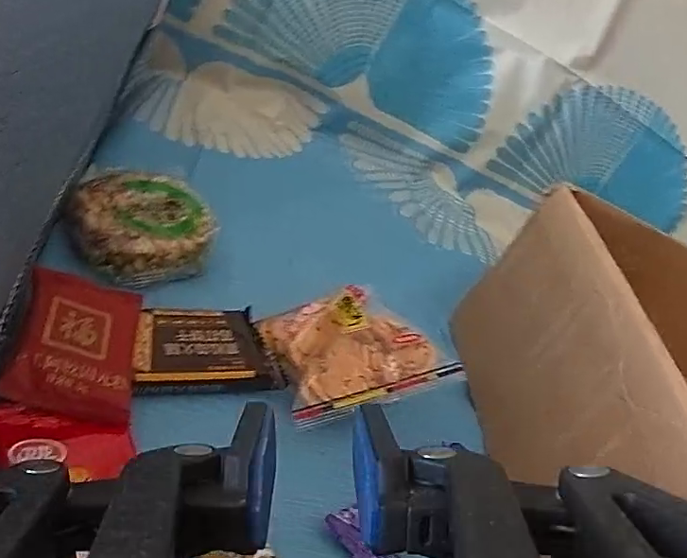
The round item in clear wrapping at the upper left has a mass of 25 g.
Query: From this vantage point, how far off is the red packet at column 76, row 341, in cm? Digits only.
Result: 28.4
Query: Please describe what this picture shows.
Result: A dark gripper with blue inner pads is positioned above several packaged items lying on a blue and white patterned cloth, with an open box at the right.
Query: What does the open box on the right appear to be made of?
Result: It appears to be made of brown cardboard.
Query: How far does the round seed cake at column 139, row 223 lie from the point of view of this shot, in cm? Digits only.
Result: 37.1
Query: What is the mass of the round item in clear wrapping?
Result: 25 g
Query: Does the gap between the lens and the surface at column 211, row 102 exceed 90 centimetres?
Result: No.
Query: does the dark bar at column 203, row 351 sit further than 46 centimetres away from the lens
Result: No.
